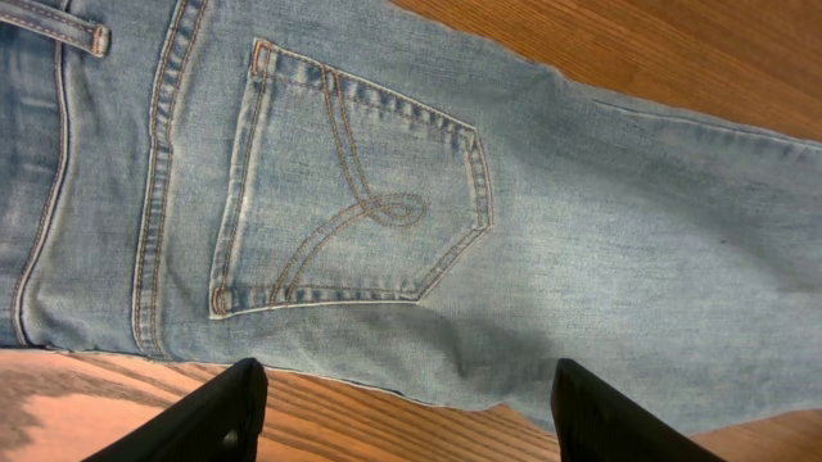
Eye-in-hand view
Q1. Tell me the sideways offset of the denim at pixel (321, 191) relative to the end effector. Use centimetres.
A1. 5.2 centimetres to the left

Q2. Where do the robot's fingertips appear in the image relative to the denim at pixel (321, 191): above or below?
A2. below

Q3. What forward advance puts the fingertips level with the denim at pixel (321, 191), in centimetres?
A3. 15.9 centimetres

